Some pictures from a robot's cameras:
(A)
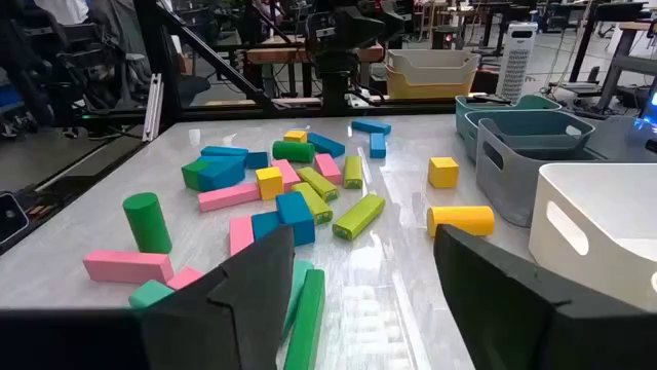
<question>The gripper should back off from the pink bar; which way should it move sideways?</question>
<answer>right</answer>
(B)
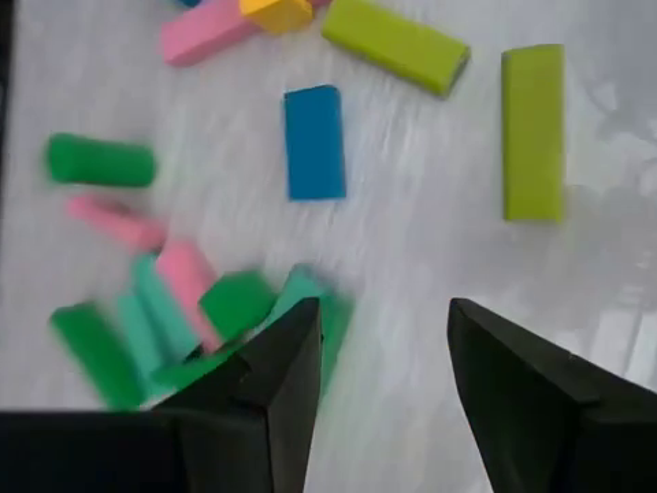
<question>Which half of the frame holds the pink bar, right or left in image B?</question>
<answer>left</answer>
